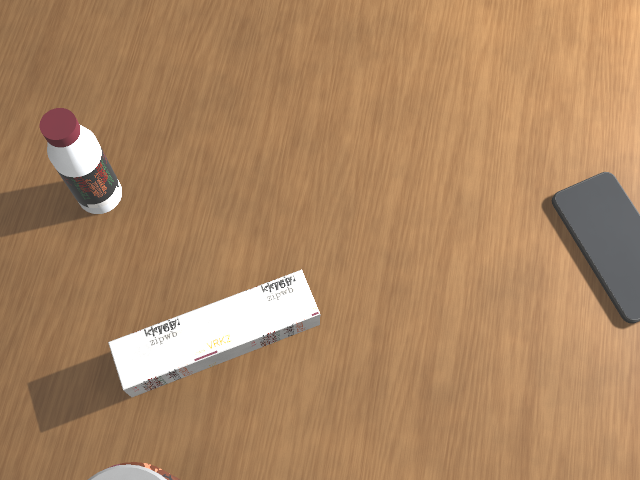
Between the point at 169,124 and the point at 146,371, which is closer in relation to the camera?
the point at 146,371

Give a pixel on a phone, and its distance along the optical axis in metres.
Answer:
(606,237), 0.766 metres

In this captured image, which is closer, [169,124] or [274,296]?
[274,296]

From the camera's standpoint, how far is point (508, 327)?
74.2 centimetres

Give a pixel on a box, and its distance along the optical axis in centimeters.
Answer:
(214,333), 70.1 centimeters

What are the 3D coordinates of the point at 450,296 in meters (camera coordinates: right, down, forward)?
(0.122, 0.053, 0.752)

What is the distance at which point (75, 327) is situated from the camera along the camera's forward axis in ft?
2.426

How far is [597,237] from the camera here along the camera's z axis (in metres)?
0.766

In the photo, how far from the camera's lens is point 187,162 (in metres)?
0.801

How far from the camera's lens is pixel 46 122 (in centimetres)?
66.0

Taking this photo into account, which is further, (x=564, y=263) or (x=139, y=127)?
(x=139, y=127)

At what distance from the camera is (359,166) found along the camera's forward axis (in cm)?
80.1

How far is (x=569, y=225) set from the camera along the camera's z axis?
77.1 centimetres

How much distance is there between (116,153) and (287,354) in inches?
10.54

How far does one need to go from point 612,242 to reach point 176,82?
46.2 centimetres

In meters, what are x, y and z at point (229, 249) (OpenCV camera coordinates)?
(-0.086, 0.009, 0.768)

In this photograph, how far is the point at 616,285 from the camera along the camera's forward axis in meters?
0.749

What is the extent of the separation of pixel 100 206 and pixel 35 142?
0.110 meters

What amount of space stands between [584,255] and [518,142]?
0.132 m
